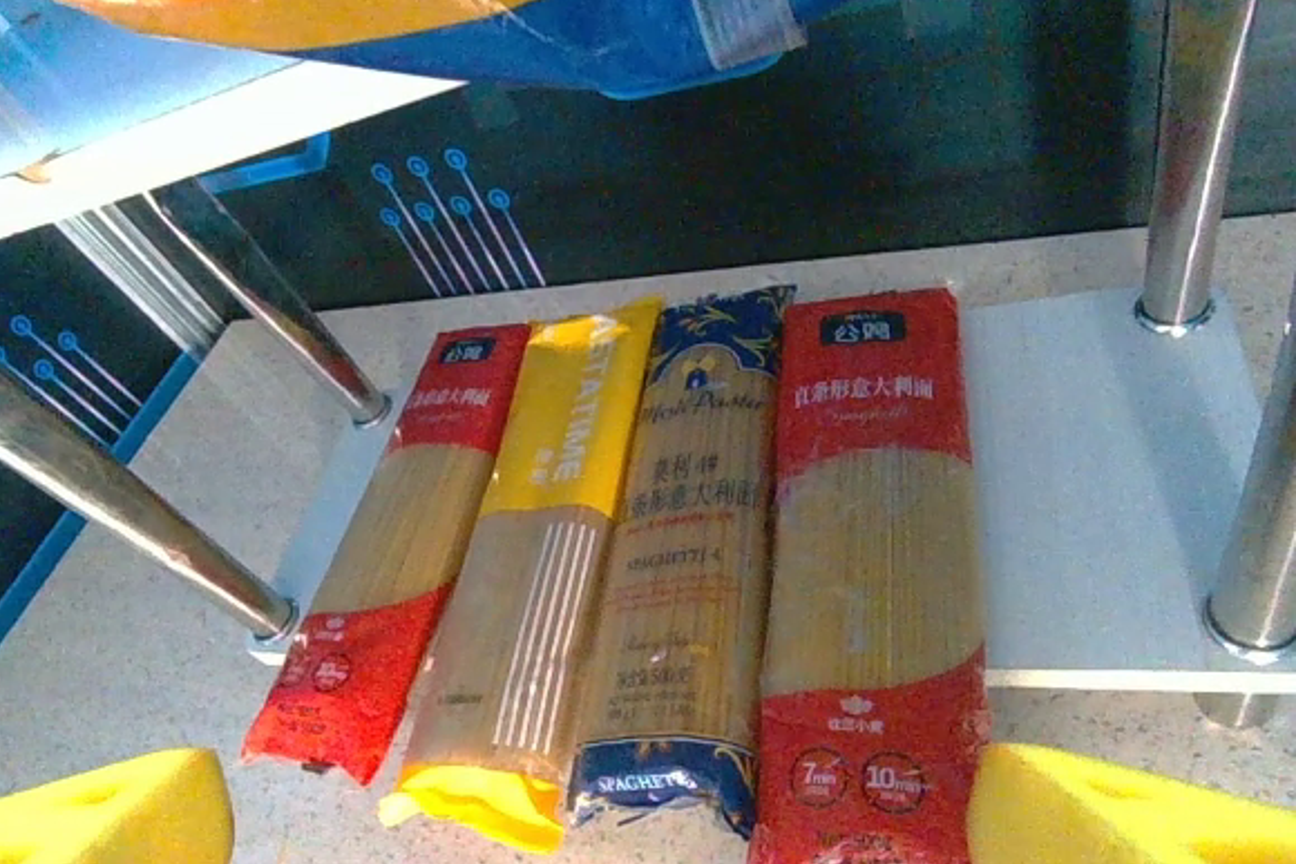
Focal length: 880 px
Width-wise, the dark blue pack at (682, 570) comes in at 7.2 centimetres.
In terms of distance to the camera, between the yellow pack at (526, 594) and the red pack at (872, 594) the larger belongs to the yellow pack.
